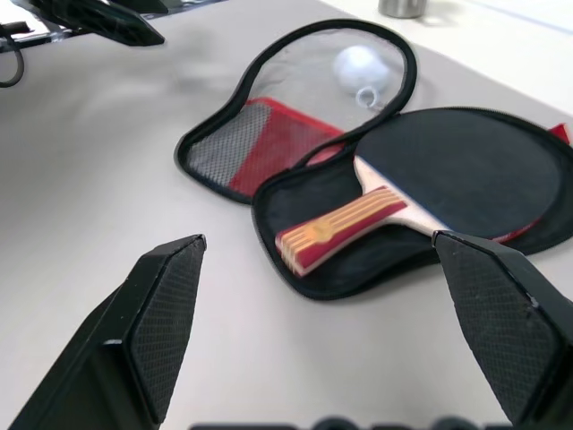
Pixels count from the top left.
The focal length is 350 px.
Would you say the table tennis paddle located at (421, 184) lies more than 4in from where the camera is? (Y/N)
Y
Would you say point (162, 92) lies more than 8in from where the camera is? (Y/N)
Y
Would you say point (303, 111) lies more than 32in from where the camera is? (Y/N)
N
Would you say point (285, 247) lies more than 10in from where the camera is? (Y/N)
N
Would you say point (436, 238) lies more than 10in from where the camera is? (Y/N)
N
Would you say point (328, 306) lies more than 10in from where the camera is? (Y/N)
N
